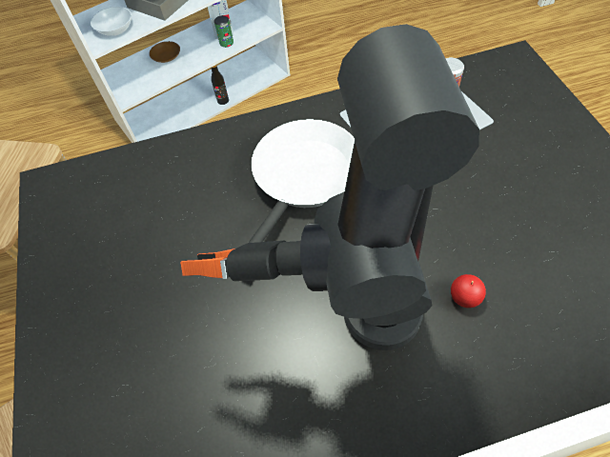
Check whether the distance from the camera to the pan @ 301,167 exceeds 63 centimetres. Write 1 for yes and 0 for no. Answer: 1
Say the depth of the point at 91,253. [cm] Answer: 101.9 centimetres
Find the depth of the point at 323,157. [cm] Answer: 111.4 centimetres
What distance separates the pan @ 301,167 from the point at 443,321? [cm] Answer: 45.5 centimetres
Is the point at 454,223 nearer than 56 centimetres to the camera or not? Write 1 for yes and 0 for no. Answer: 0
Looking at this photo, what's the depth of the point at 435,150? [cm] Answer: 44.3 centimetres
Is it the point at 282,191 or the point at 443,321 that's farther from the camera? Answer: The point at 282,191
